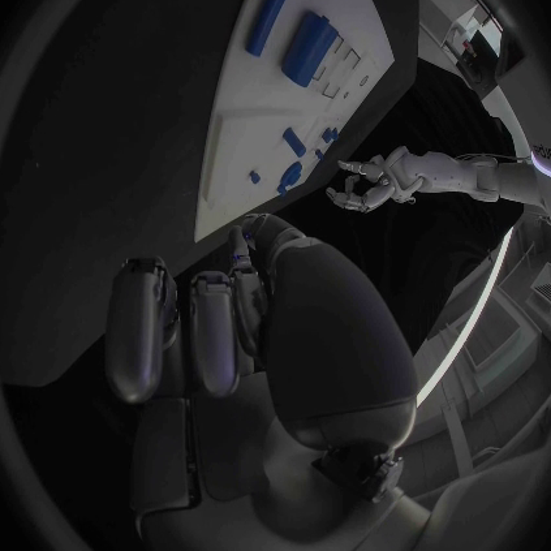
Question: In the actual world, the spot at (x=245, y=86) is how far from the spot at (x=159, y=138)?
Answer: 3.4 inches

Question: Tell me the distance from the viewpoint to the spot at (x=203, y=125).
Answer: 5.3 inches

Question: Could you estimate how far the spot at (x=426, y=366) is from the camera?
Answer: 95.4 inches

Question: What distance is there between the spot at (x=177, y=259) and the spot at (x=226, y=116)?
Answer: 9.3 inches

Question: Tell me the distance from the viewpoint to the spot at (x=245, y=86).
Answer: 4.9 inches

Question: At what distance from the camera does the spot at (x=177, y=259) appear?
Answer: 11.8 inches

